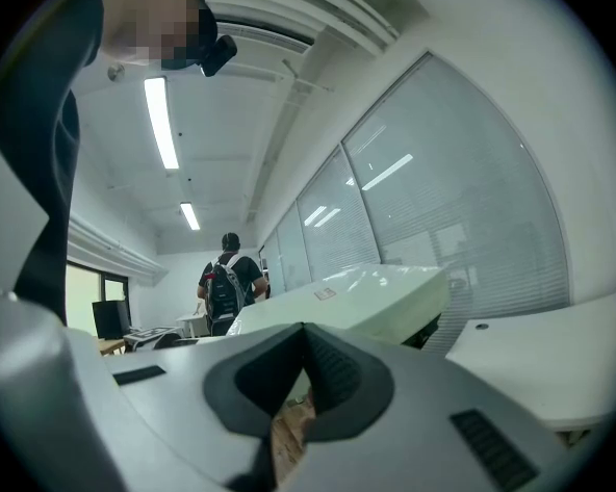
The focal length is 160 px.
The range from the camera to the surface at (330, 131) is 1.44 m.
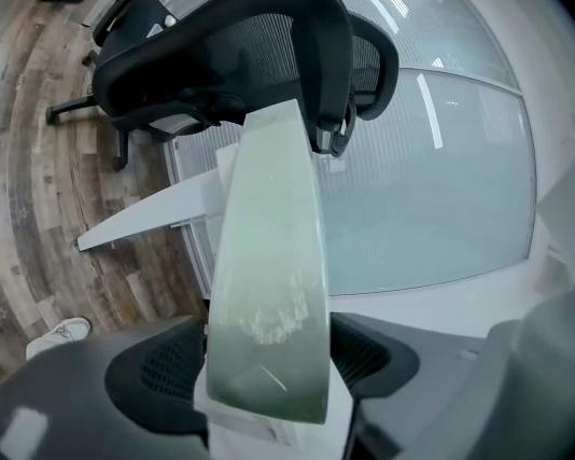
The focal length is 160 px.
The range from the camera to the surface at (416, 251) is 0.69 m.
